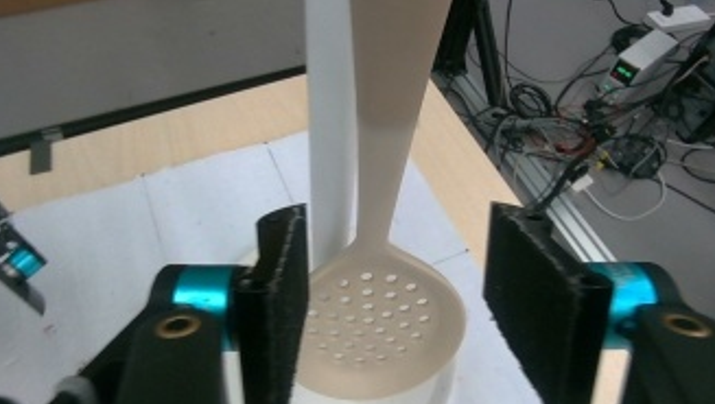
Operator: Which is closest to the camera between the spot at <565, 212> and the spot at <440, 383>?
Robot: spot at <440, 383>
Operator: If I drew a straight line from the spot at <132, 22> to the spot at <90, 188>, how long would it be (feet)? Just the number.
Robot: 4.4
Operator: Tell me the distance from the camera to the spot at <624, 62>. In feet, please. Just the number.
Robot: 4.5
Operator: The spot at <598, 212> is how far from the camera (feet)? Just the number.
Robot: 4.2
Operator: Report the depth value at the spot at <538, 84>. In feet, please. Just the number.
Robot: 5.0
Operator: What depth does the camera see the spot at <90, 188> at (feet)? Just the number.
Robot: 1.6
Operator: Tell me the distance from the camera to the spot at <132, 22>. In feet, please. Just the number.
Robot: 5.2
